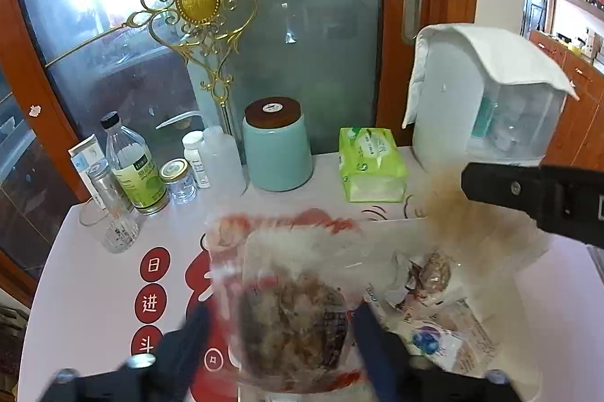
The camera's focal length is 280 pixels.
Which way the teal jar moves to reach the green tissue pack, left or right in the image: right.
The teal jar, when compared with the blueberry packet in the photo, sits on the left.
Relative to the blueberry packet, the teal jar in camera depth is farther.
